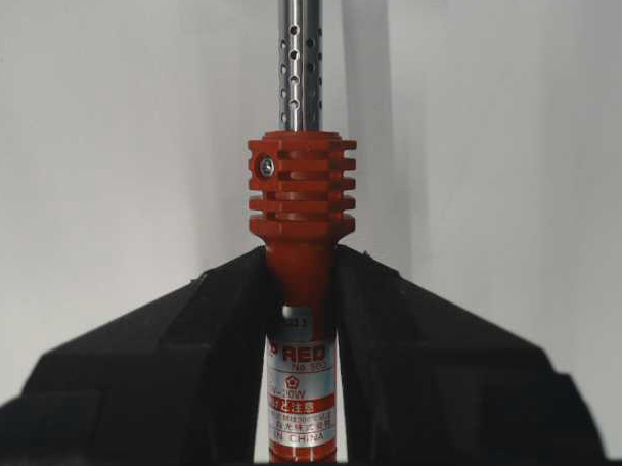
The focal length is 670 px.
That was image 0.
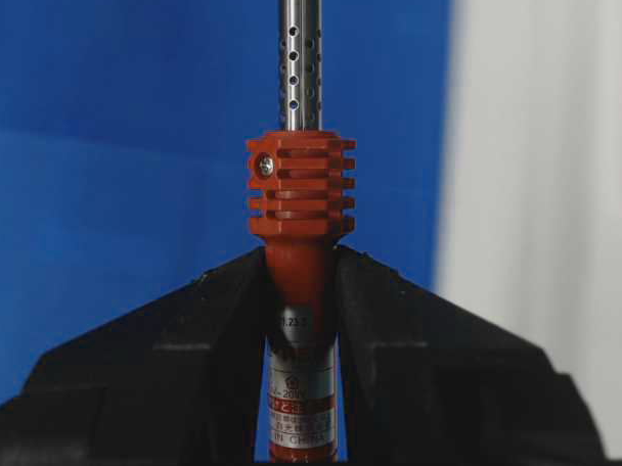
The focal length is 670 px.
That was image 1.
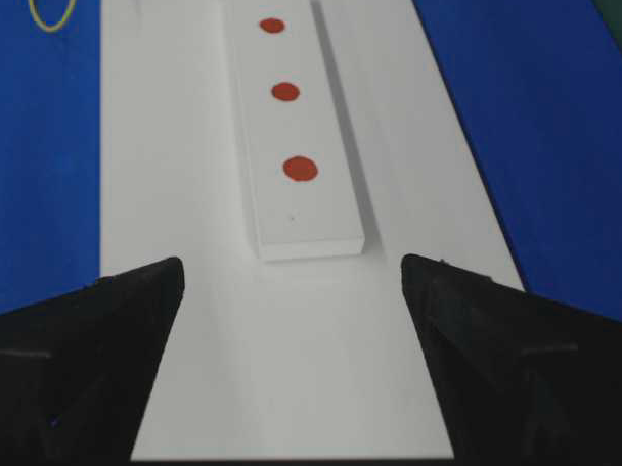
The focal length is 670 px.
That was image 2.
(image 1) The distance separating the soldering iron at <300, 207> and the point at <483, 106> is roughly 20.3 centimetres.
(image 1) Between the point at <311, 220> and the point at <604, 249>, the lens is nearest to the point at <311, 220>.
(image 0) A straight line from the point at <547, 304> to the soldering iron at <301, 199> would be 11.4 centimetres long.
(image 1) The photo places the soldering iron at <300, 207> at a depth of 14.4 centimetres.
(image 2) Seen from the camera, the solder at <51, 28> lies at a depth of 45.3 centimetres.
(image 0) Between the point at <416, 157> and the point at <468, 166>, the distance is 1.6 centimetres.
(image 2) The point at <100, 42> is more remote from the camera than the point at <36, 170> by 7.0 centimetres.
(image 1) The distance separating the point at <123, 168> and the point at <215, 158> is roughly 4.4 centimetres.
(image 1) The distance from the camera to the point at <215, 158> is 31.7 centimetres.
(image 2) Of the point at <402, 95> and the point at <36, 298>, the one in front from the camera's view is the point at <36, 298>.
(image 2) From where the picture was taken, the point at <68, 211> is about 37.2 centimetres away.
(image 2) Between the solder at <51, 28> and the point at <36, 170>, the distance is 12.3 centimetres.
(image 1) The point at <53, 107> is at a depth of 32.5 centimetres.
